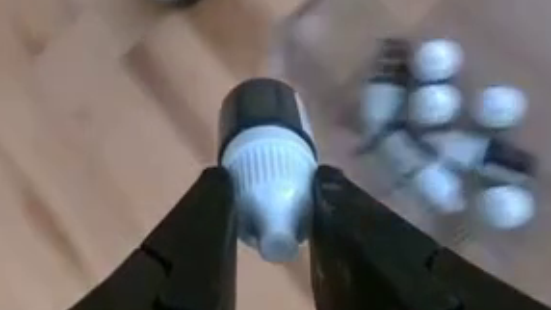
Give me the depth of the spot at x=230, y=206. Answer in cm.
9.0
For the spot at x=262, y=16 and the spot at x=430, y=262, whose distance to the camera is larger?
spot at x=262, y=16
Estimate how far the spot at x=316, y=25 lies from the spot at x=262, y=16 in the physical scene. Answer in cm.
3.1
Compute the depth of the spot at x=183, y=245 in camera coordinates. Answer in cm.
7.6
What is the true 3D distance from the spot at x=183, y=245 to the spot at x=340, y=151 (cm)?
26.0
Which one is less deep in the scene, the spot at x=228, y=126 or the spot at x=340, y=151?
spot at x=228, y=126
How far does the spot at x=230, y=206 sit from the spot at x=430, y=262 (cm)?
2.9
